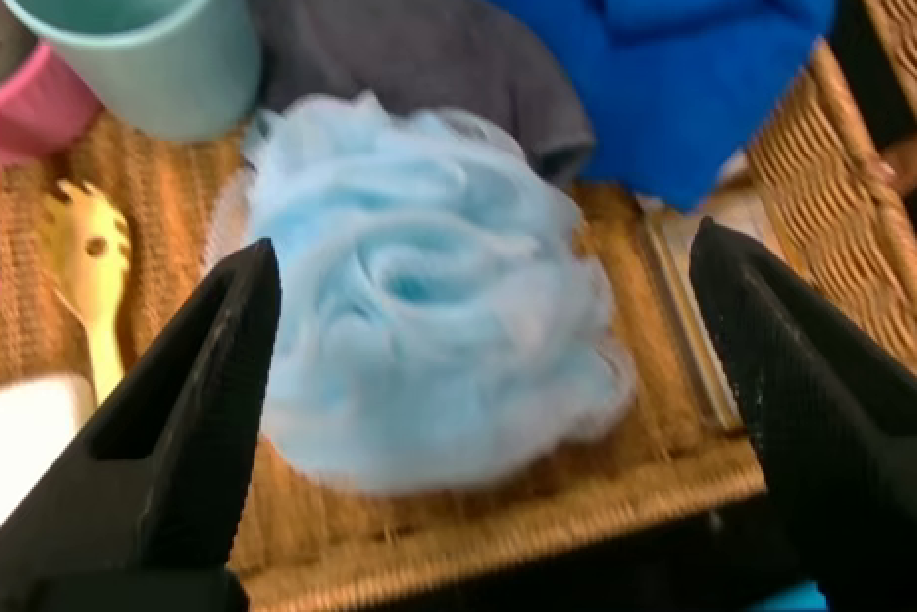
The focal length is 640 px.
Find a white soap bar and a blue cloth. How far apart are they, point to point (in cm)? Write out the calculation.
White soap bar: at (2, 430), depth ≈ 24.1 cm
Blue cloth: at (448, 367), depth ≈ 18.0 cm
Difference in the image plane ≈ 17.1 cm
Depth difference = 24.1 - 18.0 = 6.1 cm
Distance = √(difference in the image plane² + depth difference²) = √(17.1² + 6.1²) = 18.2 cm
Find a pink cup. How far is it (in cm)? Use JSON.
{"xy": [20, 123], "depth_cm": 26.3}
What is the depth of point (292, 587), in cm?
20.9
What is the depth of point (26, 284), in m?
0.283
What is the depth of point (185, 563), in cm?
7.3
